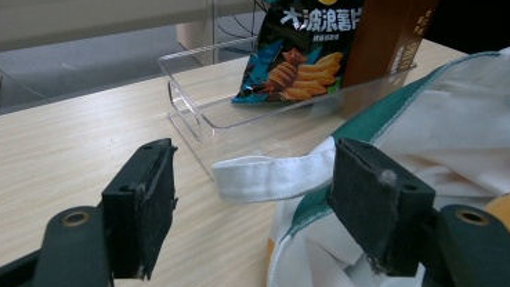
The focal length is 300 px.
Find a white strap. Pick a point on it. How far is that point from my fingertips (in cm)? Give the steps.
Where the fingertips would meet: pixel (255, 158), depth: about 11.4 cm
White strap: pixel (272, 178), depth: about 17.0 cm
Ahead = object depth - fingertip depth = 17.0 - 11.4 = 5.6 cm
Right of the fingertips: about 1.4 cm
Down from the fingertips: about 1.5 cm
Straight-line distance = sqrt(ahead^2 + right^2 + down^2) = sqrt(5.6^2 + 1.4^2 + 1.5^2) = 6.0 cm
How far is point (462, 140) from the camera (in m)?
0.254
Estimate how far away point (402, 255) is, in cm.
7.2
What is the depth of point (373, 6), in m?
0.298
